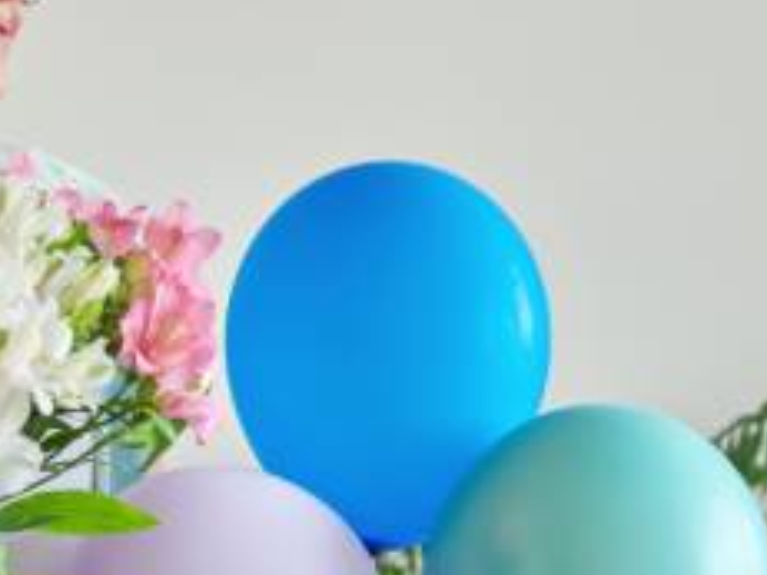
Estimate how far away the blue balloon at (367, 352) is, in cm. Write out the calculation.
Edges: (386, 159), (386, 548)
Real size ≈ 23.4 cm
Size in pixels = 548 − 159 = 389 px
Focal length ≈ 2230 px
Distance from the camera = focal length × real size ÷ size in pixels = 2230 × 23.4 ÷ 389 = 134.1 cm
